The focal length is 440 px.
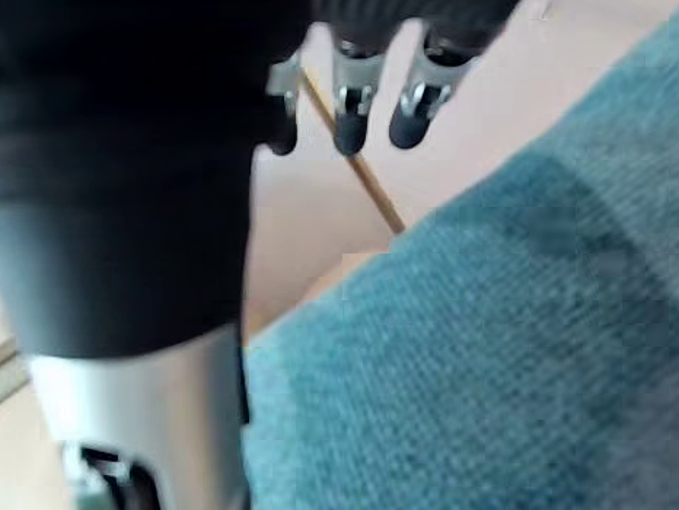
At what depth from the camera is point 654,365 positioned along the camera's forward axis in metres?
0.096

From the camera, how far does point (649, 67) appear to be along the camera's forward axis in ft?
0.374

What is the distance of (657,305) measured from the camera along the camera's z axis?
101 millimetres

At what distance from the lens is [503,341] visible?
0.104 metres

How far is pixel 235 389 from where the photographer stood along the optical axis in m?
0.059

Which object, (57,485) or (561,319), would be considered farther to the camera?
(57,485)

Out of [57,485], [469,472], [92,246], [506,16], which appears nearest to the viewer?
[92,246]

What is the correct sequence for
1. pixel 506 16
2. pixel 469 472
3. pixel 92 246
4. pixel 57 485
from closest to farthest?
pixel 92 246, pixel 506 16, pixel 469 472, pixel 57 485

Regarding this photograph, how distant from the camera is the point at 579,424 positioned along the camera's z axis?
0.097 meters

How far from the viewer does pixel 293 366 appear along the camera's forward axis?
11.4 centimetres

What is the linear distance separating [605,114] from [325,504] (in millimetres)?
111

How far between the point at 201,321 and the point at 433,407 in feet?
0.231

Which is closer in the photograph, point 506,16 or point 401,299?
point 506,16

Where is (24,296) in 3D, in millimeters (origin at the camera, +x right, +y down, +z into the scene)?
(-35, 5, 45)

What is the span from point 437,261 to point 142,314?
0.261 feet

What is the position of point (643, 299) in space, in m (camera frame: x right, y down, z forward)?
(0.064, 0.009, 0.103)

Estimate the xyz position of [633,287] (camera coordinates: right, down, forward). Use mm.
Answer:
(63, 7, 105)

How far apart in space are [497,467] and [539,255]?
0.046 metres

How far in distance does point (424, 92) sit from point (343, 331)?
8.6cm

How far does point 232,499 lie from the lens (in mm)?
60

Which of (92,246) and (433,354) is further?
(433,354)

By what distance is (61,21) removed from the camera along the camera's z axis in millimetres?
36

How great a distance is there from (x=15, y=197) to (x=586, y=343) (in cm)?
10.9
